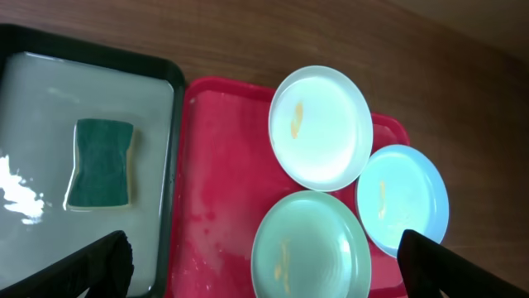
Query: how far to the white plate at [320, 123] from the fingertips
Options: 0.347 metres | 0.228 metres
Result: 0.347 metres
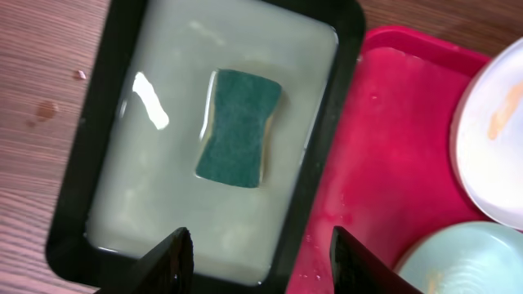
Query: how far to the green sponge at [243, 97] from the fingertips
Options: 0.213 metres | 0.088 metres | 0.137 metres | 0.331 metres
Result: 0.137 metres
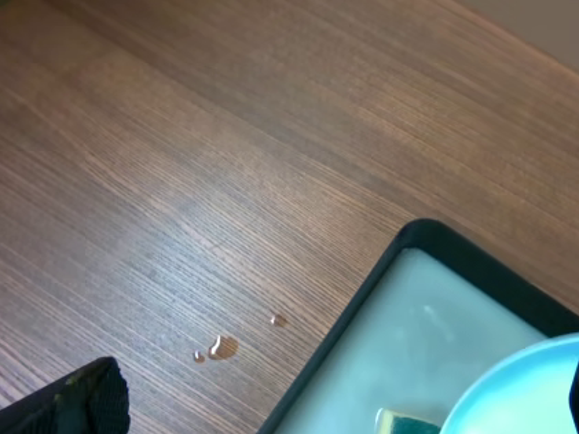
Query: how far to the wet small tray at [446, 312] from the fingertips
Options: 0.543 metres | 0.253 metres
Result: 0.253 metres
